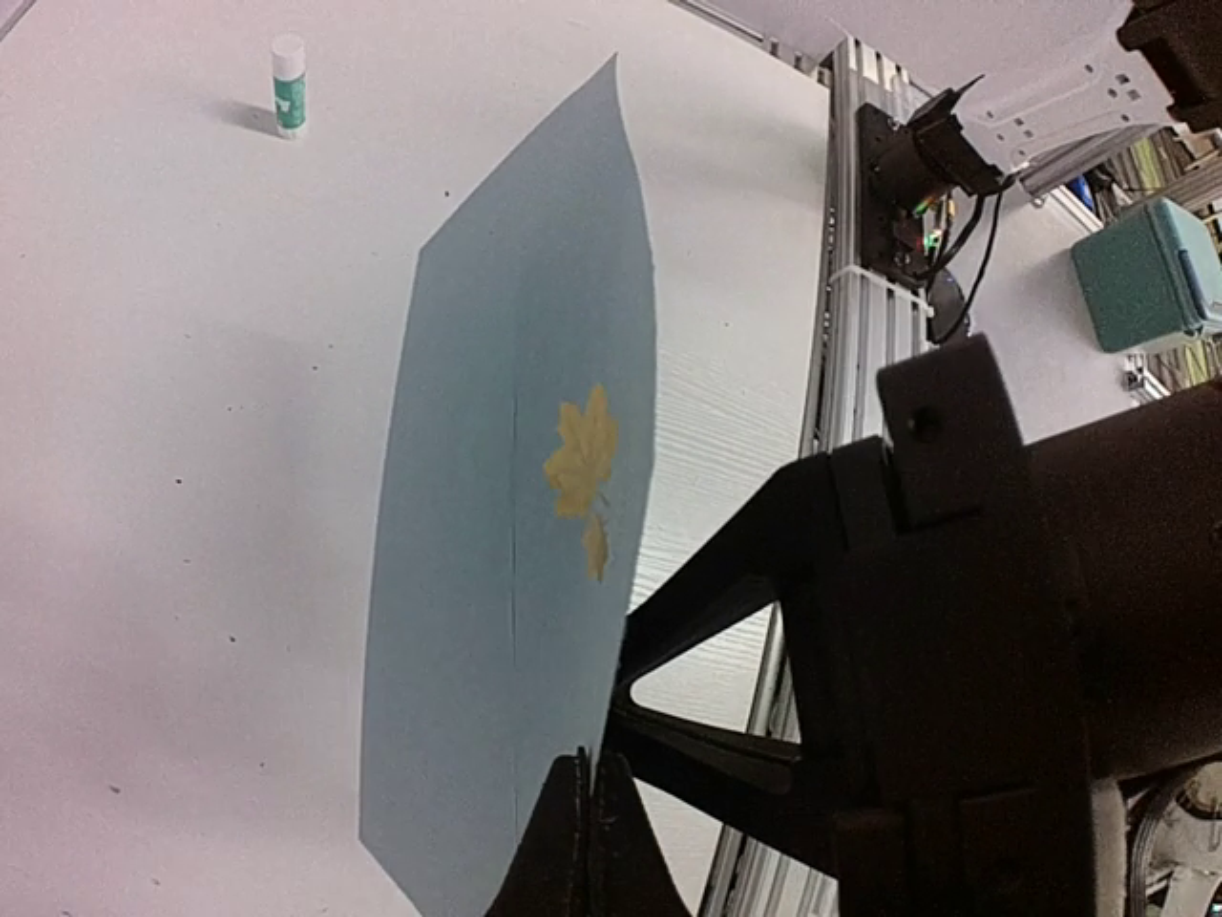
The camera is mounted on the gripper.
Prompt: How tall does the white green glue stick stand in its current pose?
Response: Its top is 8.0 centimetres up.

